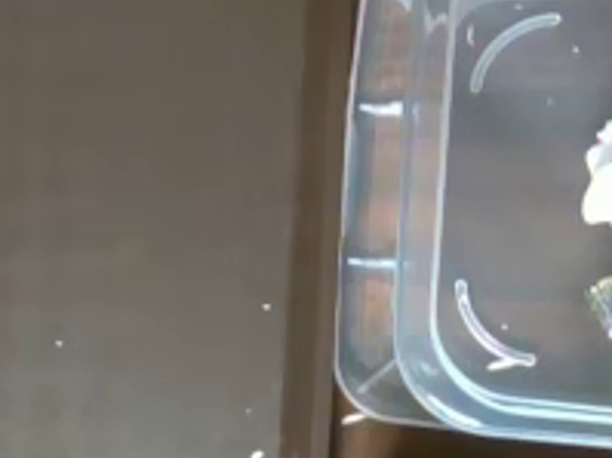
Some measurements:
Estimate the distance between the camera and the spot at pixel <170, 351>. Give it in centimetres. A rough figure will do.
Somewhere near 31 cm.
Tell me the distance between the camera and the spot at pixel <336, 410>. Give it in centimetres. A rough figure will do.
The camera is 30 cm from the spot at pixel <336, 410>.
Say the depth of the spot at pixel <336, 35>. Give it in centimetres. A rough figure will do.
Roughly 32 cm from the viewpoint.
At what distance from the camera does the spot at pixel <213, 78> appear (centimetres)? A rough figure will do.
It's 32 cm away.
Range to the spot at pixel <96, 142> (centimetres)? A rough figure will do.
32 cm.
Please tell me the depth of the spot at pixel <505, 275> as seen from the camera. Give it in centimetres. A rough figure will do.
Approximately 30 cm.
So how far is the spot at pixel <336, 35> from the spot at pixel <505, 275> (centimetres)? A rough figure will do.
I get 9 cm.
